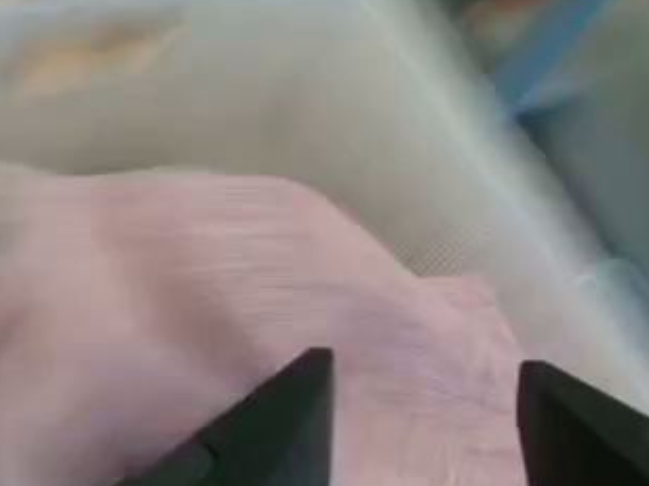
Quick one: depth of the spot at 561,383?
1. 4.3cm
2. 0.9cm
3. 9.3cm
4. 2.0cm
3.
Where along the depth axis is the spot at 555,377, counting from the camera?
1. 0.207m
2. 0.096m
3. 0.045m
2.
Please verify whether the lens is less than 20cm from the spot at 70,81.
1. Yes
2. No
2.
